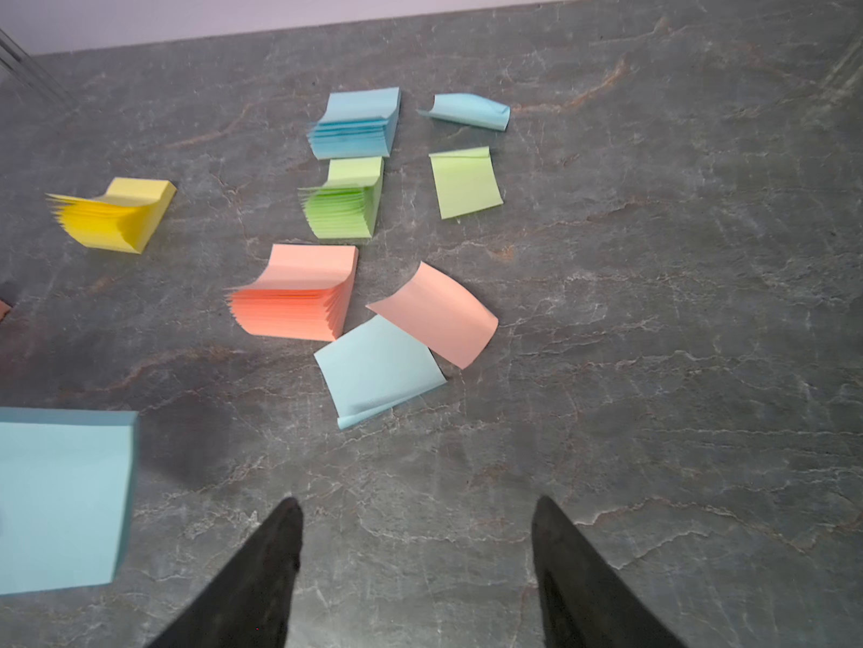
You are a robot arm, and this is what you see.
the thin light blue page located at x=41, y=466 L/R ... Left
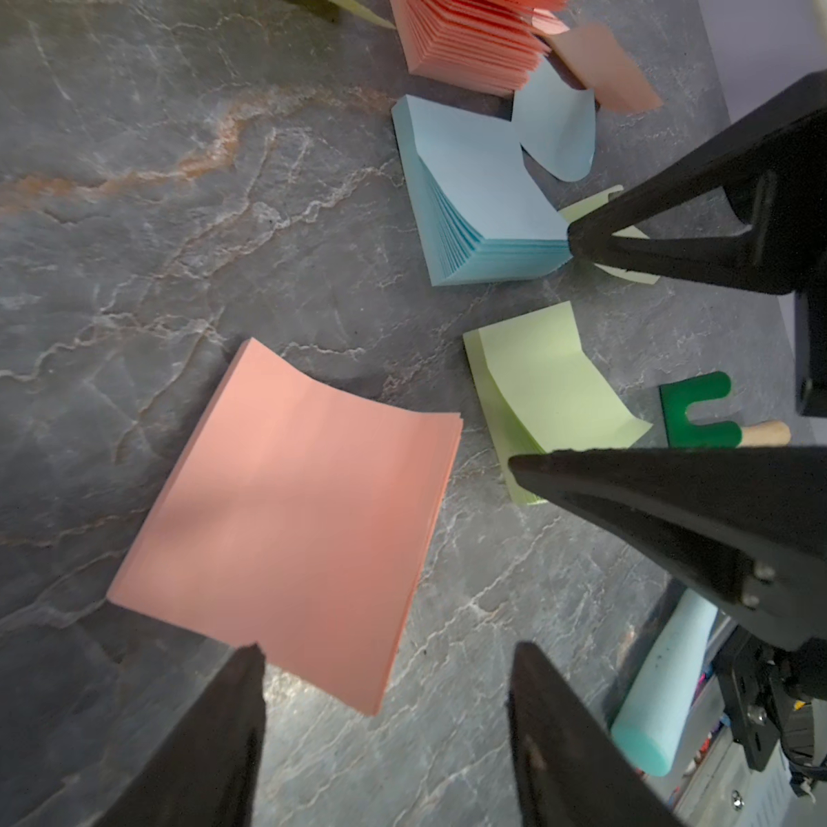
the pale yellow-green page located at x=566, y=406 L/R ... Right
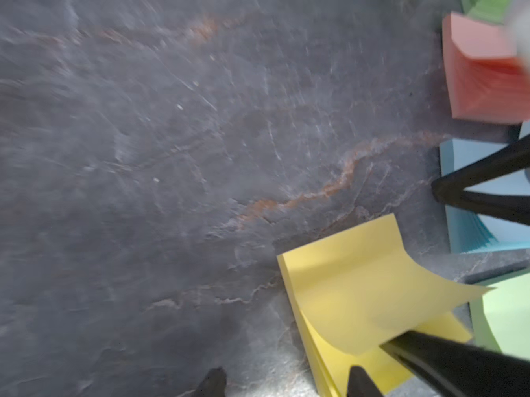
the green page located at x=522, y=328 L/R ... Right
